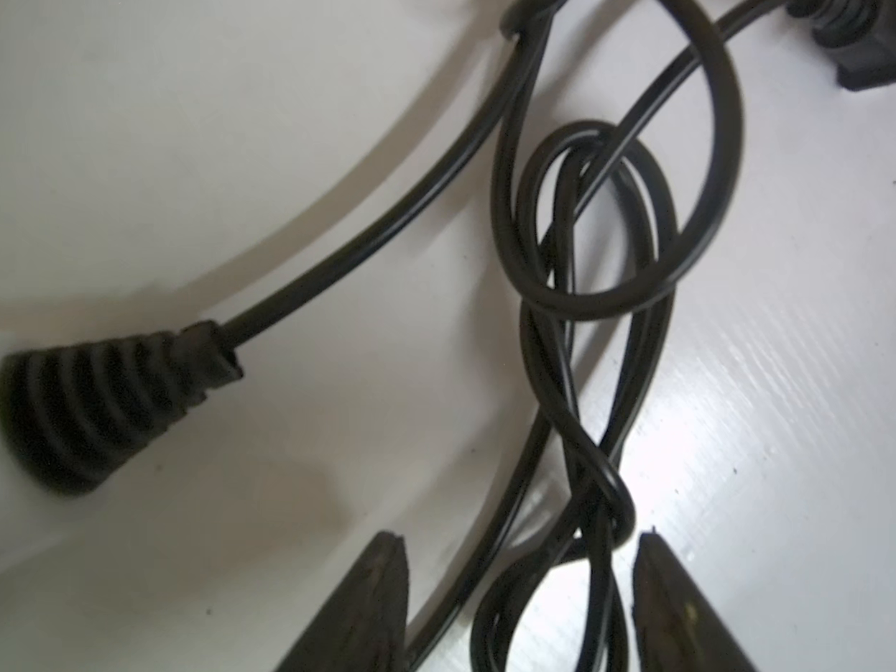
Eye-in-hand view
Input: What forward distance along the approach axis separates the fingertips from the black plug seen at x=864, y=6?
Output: 7.4 cm
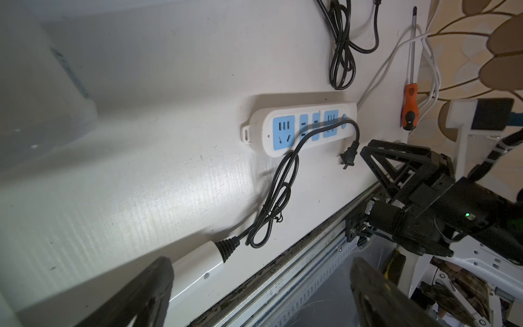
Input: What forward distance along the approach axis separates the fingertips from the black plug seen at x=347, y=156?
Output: 23.9 cm
